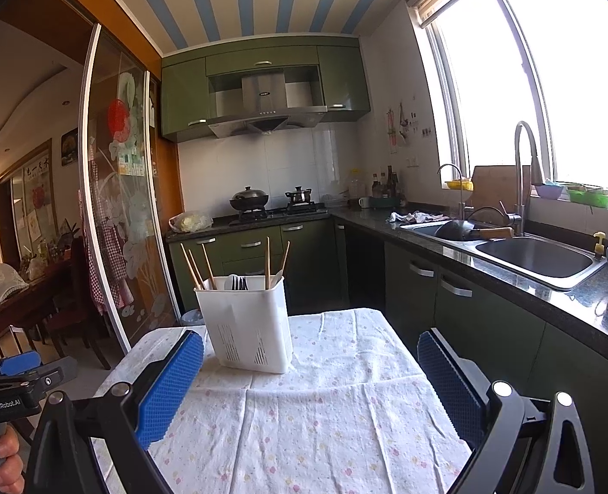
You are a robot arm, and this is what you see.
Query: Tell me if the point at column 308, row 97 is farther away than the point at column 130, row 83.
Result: yes
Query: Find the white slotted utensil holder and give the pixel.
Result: column 247, row 322
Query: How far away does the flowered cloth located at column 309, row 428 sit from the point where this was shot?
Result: 28.9 cm
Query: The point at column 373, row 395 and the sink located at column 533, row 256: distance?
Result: 82.1 cm
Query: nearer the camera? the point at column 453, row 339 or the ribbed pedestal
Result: no ribbed pedestal in view
